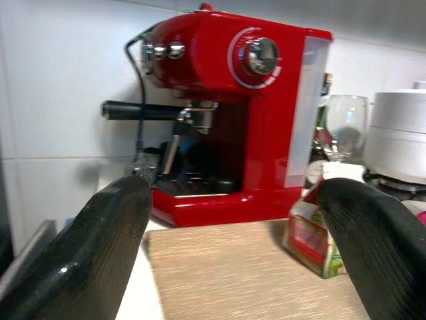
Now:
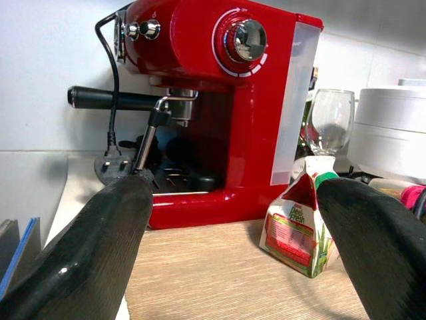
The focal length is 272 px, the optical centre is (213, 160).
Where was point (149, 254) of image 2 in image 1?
[175, 247]
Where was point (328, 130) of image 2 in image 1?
[342, 134]
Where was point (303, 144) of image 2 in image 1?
[318, 147]
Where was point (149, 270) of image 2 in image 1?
[175, 261]
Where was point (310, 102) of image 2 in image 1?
[324, 107]
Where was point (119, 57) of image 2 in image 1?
[146, 73]
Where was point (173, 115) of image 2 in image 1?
[194, 124]
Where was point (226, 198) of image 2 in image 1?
[244, 199]
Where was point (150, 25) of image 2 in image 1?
[174, 46]
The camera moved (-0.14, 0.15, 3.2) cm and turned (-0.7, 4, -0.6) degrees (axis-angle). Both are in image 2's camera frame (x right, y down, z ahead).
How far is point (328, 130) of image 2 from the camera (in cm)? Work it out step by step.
In image 1: (342, 134)
Lens distortion: small
Without the rotation = (342, 134) rotated by (0.7, -4, 0.6) degrees = (320, 133)
Shift in x = 320 - 328 = -8 px, too small to triangulate
Depth ≈ 50.2 cm
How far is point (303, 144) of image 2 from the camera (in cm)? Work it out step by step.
In image 1: (318, 147)
Lens distortion: small
Without the rotation = (318, 147) rotated by (0.7, -4, 0.6) degrees = (297, 145)
Shift in x = 297 - 303 = -6 px, too small to triangulate
Depth ≈ 50.6 cm
